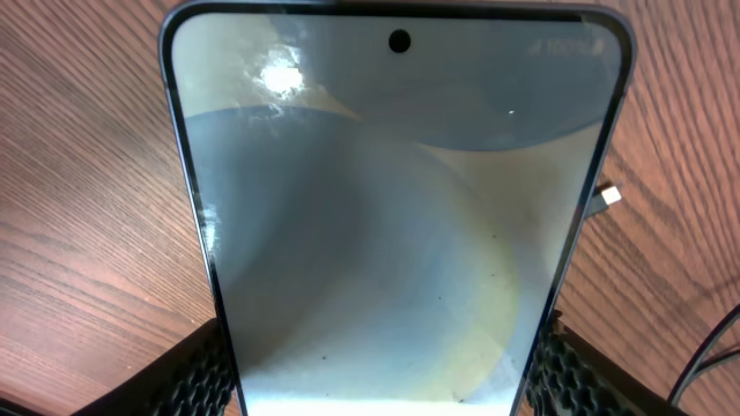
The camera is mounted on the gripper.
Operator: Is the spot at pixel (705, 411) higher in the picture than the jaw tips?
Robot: No
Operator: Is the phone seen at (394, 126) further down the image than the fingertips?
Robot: No
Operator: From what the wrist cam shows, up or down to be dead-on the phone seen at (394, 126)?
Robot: Up
